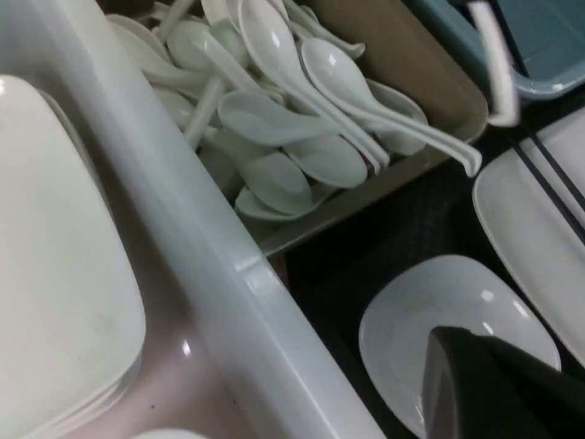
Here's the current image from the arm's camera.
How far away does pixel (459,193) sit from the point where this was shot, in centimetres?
It's roughly 46.0cm from the lens.

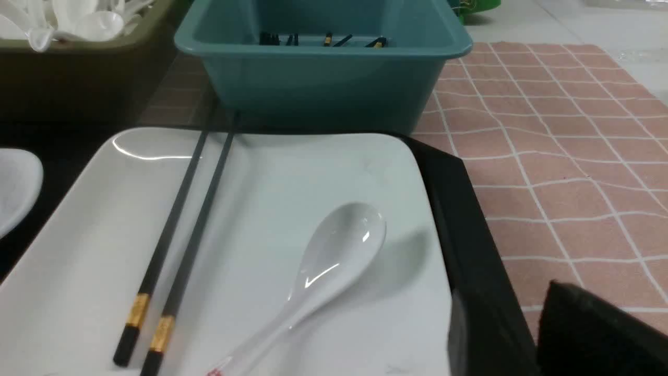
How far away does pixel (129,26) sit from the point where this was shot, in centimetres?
It's roughly 46.2cm from the lens.

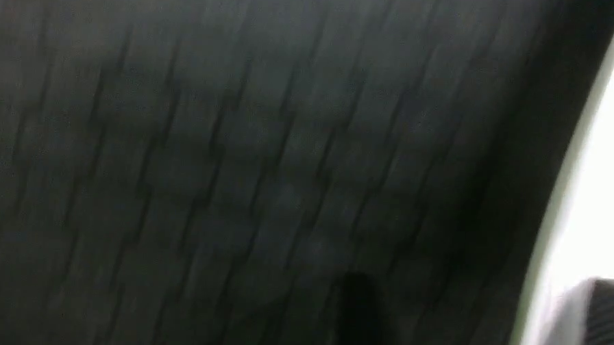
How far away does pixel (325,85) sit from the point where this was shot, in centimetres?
It's roughly 10.8cm from the lens.

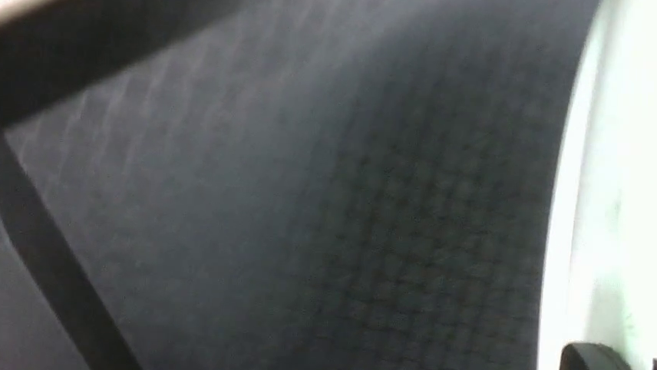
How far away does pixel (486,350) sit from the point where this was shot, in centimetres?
It's roughly 30.7cm from the lens.

